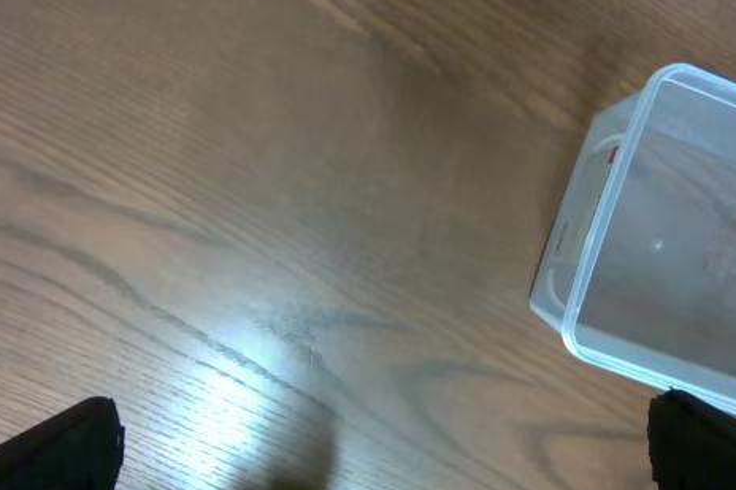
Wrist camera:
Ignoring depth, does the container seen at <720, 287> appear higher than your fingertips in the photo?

Yes.

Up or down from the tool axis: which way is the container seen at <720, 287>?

Down.

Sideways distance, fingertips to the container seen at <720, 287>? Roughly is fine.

Right 26 cm.

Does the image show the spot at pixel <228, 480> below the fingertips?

Yes.

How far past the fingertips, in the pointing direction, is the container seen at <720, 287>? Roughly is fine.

Approx. 28 cm.

